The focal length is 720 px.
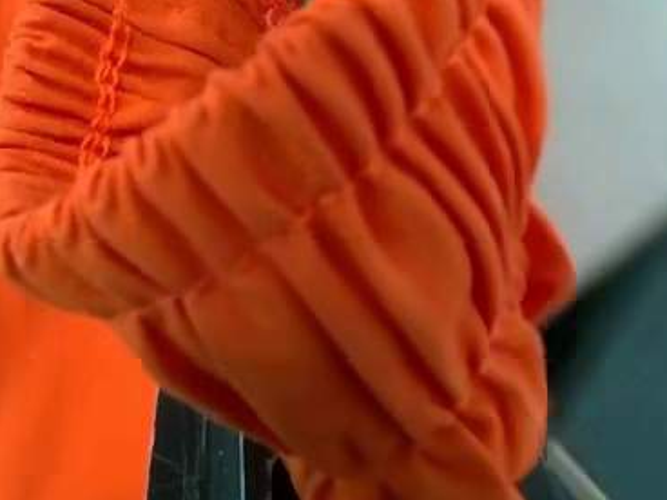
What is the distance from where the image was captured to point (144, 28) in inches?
3.76

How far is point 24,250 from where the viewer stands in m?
0.069

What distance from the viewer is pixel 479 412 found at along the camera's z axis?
7.4cm

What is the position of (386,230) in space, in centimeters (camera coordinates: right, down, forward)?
(0.5, -0.2, 6.8)

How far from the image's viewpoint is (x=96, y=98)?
85 mm

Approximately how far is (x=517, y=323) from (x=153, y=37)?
6.0 centimetres

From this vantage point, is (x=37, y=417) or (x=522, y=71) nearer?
(x=522, y=71)

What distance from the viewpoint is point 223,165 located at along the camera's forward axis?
0.063m

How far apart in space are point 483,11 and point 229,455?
0.052 metres

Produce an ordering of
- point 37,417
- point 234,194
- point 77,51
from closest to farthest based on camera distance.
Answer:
point 234,194, point 77,51, point 37,417

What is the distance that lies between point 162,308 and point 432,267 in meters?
0.026

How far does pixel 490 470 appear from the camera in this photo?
0.073 meters

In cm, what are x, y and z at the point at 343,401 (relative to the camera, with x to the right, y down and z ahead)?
(0.1, 1.4, 6.9)

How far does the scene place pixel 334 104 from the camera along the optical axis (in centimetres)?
6.4

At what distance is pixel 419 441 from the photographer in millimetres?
70

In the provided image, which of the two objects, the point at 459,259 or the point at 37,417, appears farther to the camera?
the point at 37,417

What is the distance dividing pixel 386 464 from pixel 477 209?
1.04 inches

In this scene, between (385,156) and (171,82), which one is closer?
(385,156)

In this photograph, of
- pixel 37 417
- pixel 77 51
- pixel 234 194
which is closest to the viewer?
pixel 234 194

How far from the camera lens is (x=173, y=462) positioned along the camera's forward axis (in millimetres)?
74

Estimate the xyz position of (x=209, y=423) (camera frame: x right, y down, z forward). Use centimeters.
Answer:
(-1.3, 1.8, 7.5)

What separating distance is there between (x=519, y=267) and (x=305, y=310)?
2.7cm

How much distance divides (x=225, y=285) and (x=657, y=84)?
0.964 feet
